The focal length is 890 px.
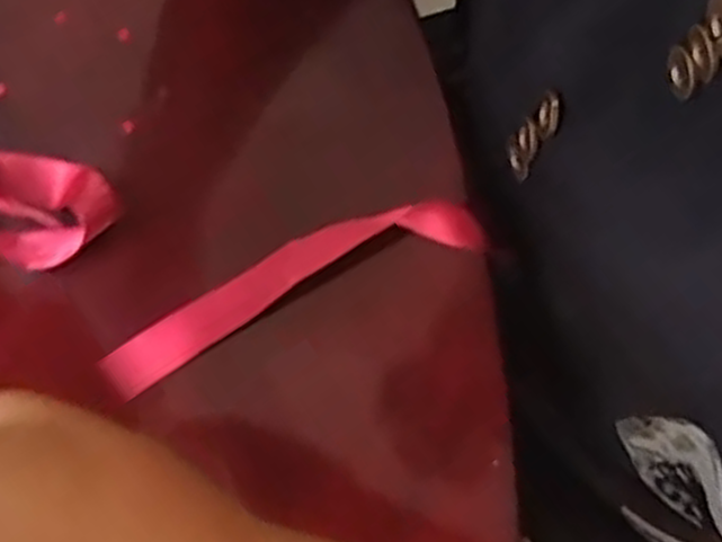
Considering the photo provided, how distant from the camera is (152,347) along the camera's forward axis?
36.5cm

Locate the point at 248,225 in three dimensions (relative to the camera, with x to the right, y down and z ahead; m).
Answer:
(-0.054, -0.022, 0.434)

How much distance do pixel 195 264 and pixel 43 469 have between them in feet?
0.801

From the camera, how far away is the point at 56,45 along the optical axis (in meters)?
0.404

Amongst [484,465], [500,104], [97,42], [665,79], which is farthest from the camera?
[97,42]

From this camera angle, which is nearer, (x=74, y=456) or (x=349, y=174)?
(x=74, y=456)

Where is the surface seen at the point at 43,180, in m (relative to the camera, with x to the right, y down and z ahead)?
(-0.130, -0.037, 0.381)

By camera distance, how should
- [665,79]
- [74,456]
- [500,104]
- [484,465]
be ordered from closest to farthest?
1. [74,456]
2. [665,79]
3. [500,104]
4. [484,465]

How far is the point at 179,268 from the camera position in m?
0.433

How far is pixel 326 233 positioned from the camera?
36.0 centimetres

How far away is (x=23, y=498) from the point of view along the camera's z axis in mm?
188

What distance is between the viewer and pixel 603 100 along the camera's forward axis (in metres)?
0.247

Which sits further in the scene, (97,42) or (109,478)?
(97,42)

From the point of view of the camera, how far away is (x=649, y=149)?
234mm

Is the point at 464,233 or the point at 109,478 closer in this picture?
the point at 109,478

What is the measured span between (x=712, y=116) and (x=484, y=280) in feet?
0.522

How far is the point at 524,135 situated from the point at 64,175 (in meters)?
0.202

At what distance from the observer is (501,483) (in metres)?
0.347

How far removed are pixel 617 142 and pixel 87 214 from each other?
21.9 centimetres

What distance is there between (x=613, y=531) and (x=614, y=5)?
38.4cm

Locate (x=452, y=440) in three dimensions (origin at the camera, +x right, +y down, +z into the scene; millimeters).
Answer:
(37, 68, 355)

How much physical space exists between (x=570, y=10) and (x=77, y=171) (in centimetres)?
21.8

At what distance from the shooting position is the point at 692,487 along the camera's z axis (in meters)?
0.321
